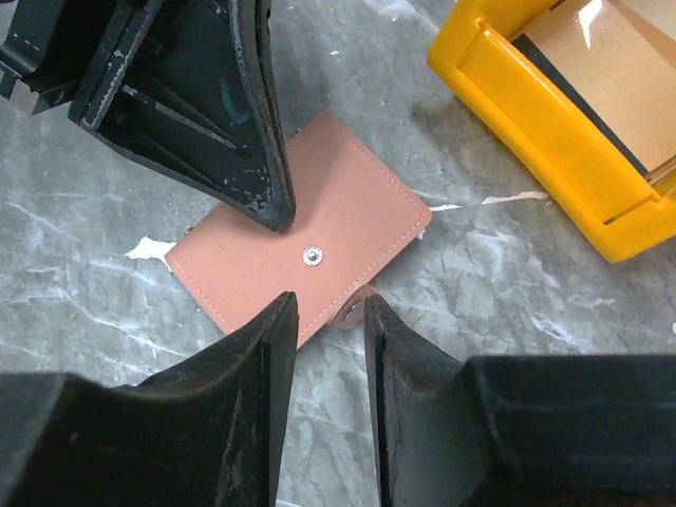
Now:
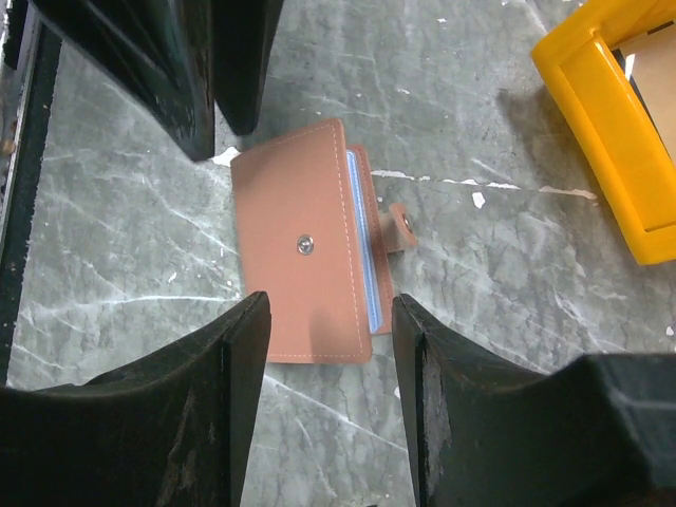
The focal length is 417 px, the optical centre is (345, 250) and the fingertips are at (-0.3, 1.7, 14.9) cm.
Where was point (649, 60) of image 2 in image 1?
[561, 38]
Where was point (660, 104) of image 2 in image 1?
[585, 82]
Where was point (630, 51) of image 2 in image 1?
[535, 33]
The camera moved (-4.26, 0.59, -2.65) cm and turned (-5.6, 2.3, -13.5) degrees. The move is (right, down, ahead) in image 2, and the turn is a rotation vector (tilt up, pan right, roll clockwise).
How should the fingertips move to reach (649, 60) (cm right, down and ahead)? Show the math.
In image 1: (561, 38)
Lens distortion: small
Without the rotation = (561, 38) rotated by (5.6, -2.3, 13.5) degrees = (599, 47)
Parallax in x = 599 - 649 = -50 px
Pixels from centre = 599 - 345 = 254 px
Depth = (focal length * move right - pixels from centre * move ahead) / parallax = (417 * (-4.26) - 254 * (-2.65)) / (-50) = (-1776.42 - (-673.1)) / (-50) = -1103.32 / (-50) = 22.1 cm
Right of the camera ~ 16.3 cm
Down from the camera ~ -10.3 cm
From the fingertips = (right, down, depth) - fingertips = (16.3, -10.3, 22.1) - (-0.3, 1.7, 14.9) = (16.6, -12.0, 7.2) cm
If I closed now, would that point be between the fingertips? no
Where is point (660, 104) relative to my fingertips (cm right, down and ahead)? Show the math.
In image 1: (585, 82)
Lens distortion: small
Without the rotation = (585, 82) rotated by (5.6, -2.3, 13.5) degrees = (609, 99)
Parallax in x = 609 - 660 = -51 px
Pixels from centre = 609 - 345 = 264 px
Depth = (focal length * move right - pixels from centre * move ahead) / parallax = (417 * (-4.26) - 264 * (-2.65)) / (-51) = (-1776.42 - (-699.6)) / (-51) = -1076.82 / (-51) = 21.1 cm
Right of the camera ~ 16.1 cm
Down from the camera ~ -7.6 cm
From the fingertips = (right, down, depth) - fingertips = (16.1, -7.6, 21.1) - (-0.3, 1.7, 14.9) = (16.4, -9.3, 6.2) cm
If I closed now, would that point be between the fingertips? no
